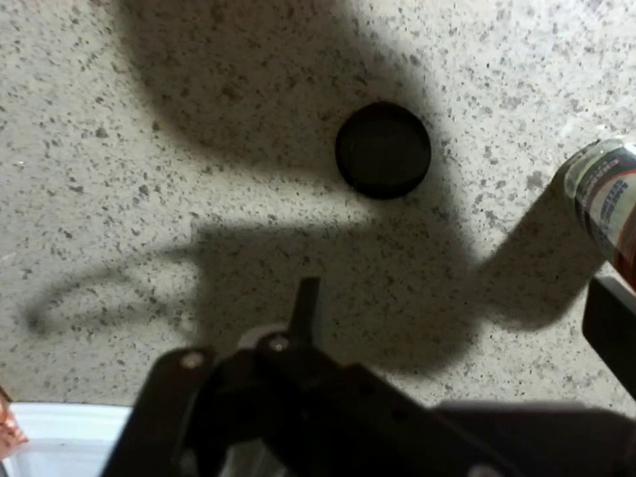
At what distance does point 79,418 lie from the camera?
22.83 inches

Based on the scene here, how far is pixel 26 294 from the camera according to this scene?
0.54 m

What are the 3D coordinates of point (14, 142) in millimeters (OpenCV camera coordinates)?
(-271, -86, 463)

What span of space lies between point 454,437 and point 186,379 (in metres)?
0.06

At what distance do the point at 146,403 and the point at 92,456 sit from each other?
594 millimetres

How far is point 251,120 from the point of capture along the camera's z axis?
414 millimetres

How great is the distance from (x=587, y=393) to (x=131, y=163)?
46.9cm

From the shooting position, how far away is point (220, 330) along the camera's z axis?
502mm

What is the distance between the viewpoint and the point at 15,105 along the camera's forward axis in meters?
0.45

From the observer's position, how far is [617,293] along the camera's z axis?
136 millimetres

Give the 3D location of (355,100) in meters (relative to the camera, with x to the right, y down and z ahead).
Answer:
(0.030, -0.111, 0.388)

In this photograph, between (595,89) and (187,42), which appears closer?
(595,89)

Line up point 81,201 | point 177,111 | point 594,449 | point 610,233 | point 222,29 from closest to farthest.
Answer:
point 594,449 < point 610,233 < point 222,29 < point 177,111 < point 81,201

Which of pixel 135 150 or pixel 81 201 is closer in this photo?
pixel 135 150

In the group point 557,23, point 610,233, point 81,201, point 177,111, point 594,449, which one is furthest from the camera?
point 81,201

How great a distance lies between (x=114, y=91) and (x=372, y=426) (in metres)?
0.42

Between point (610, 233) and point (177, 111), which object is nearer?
point (610, 233)

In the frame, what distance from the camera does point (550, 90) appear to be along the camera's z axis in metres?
0.35

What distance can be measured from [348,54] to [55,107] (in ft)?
0.85

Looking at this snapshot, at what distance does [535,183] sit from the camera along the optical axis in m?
0.38

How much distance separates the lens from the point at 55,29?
0.41 m

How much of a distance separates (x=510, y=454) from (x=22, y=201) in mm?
519

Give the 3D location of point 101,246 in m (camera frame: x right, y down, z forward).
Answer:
(-0.208, 0.008, 0.492)
